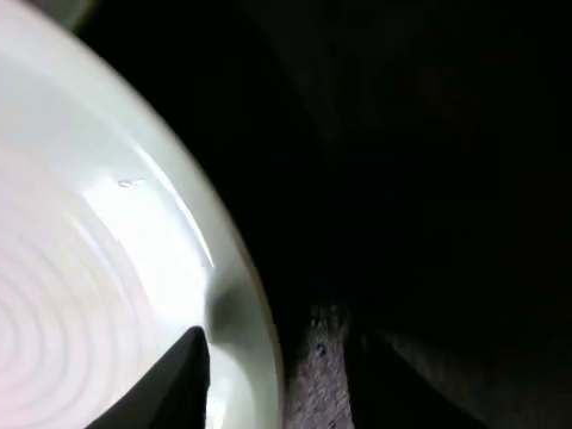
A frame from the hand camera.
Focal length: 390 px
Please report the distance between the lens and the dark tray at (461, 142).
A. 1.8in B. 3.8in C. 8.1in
B. 3.8in
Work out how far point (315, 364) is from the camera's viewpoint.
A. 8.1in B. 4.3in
B. 4.3in
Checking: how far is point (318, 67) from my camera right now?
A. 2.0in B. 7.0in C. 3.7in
C. 3.7in
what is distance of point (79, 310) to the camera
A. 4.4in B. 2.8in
A. 4.4in
